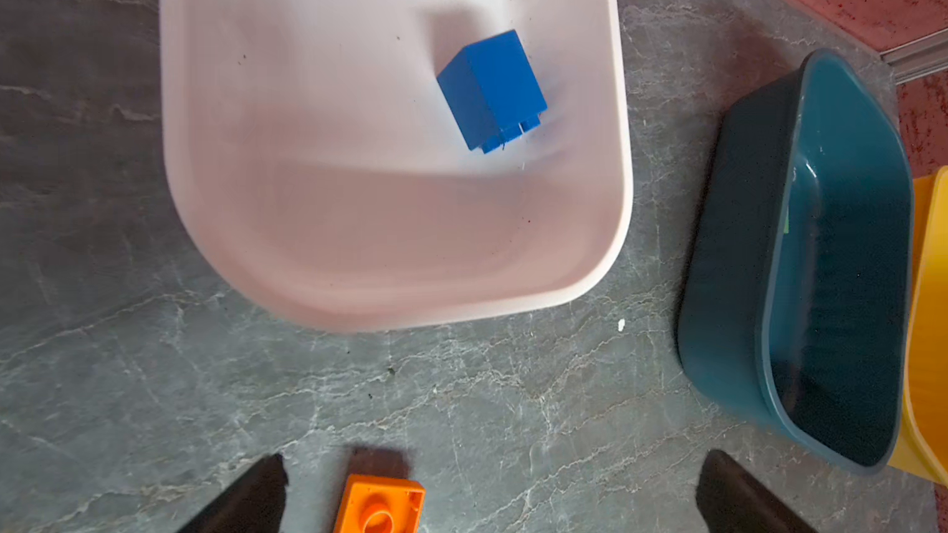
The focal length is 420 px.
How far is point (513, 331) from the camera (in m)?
0.225
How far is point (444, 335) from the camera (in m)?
0.206
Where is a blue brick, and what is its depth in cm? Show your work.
Position in the image: (486, 80)
Opposite edges: (452, 110), (533, 73)
Span in pixels = sqrt((533 - 452)^2 + (110 - 73)^2) = 89 px
True span ≈ 4.2 cm
Depth = focal length * true span / span in pixels = 420 * 4.2 / 89 = 19.8 cm
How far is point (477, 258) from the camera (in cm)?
21.0
